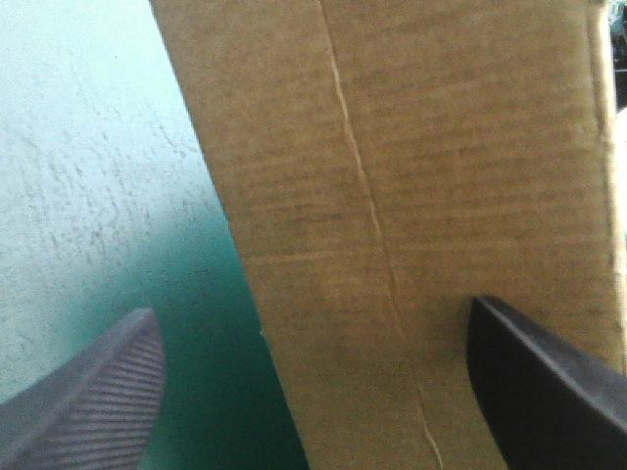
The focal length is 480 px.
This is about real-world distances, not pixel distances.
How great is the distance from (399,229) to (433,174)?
0.02m

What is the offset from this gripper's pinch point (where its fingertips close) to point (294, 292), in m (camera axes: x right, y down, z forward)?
(-0.006, -0.008, 0.018)

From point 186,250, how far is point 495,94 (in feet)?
1.08

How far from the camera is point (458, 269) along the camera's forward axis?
0.12 m

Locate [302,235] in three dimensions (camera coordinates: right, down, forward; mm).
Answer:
(-2, 7, 130)

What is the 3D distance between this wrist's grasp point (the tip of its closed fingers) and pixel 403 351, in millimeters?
27

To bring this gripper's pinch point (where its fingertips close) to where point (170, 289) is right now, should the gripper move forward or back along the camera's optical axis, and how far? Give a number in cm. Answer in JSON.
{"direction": "forward", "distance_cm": 25.6}

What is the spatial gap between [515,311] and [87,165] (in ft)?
1.15

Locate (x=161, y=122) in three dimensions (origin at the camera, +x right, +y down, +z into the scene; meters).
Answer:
(-0.130, -0.077, 0.427)

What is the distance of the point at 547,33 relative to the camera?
0.10m

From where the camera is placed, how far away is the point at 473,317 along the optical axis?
115 mm

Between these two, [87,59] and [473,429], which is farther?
[87,59]

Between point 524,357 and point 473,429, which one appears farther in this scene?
point 473,429

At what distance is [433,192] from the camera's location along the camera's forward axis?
0.11 metres

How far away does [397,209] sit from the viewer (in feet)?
0.39

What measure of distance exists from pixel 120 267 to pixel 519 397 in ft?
1.06

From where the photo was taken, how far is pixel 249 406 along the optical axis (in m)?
0.38

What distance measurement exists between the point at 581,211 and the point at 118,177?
1.157ft

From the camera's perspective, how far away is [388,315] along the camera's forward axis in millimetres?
129

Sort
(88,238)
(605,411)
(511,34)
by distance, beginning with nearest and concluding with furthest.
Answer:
(605,411), (511,34), (88,238)

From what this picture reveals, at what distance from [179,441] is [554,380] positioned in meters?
0.32

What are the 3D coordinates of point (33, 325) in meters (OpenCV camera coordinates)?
(-0.178, 0.074, 0.317)

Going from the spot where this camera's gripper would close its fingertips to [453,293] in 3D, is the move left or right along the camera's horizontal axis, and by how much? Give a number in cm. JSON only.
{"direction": "right", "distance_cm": 3.4}

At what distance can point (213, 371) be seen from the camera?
370 mm

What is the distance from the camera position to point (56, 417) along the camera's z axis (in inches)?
2.90

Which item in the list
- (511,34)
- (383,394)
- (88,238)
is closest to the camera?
(511,34)

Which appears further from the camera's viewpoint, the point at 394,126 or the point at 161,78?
the point at 161,78
